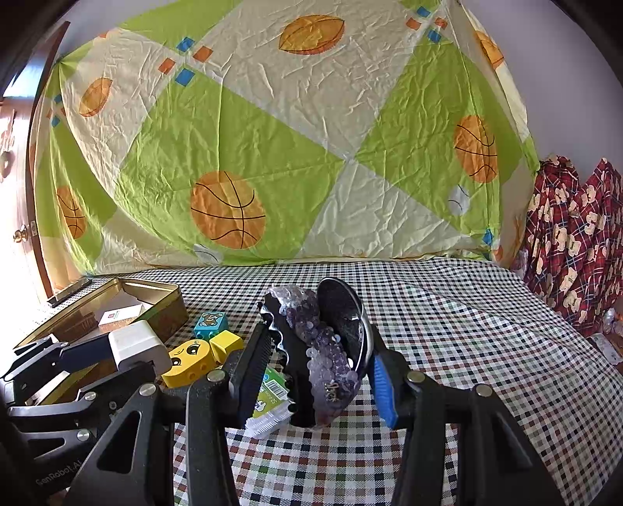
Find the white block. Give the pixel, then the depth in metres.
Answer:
[136,345], 0.115 metres

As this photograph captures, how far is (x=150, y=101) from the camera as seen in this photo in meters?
0.329

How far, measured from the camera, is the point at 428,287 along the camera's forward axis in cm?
37.6

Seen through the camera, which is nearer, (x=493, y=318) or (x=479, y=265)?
(x=493, y=318)

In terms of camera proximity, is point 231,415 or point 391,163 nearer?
point 231,415

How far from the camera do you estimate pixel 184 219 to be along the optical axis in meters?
0.437

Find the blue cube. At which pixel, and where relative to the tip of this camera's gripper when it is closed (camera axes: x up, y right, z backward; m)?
(210, 323), offset (-0.029, -0.122, -0.127)

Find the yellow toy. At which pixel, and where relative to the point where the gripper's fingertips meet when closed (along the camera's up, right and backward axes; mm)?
[199,356], offset (-48, -111, -70)

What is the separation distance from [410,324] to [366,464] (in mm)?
199

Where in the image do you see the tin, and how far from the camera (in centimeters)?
[171, 308], 28.3 centimeters

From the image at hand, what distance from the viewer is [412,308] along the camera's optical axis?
326 millimetres

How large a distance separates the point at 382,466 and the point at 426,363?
12.7cm

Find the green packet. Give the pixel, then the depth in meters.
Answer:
(273, 397), 0.166 meters

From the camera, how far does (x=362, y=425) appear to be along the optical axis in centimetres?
16.2

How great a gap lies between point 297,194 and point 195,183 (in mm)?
206

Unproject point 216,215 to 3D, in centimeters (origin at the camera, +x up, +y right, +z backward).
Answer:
(10.3, -19.2, -43.6)

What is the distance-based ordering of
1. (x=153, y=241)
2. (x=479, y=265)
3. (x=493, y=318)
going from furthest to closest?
(x=153, y=241)
(x=479, y=265)
(x=493, y=318)

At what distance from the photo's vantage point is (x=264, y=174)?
0.416m

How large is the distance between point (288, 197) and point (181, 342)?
1.011 ft

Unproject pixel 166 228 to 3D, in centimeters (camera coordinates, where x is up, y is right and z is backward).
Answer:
(8.7, -32.4, -44.9)

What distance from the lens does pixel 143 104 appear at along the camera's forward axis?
0.329 meters

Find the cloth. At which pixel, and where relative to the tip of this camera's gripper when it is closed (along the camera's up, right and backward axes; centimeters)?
(448, 350), offset (-5.9, 15.3, -10.3)

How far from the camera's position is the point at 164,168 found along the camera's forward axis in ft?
1.283
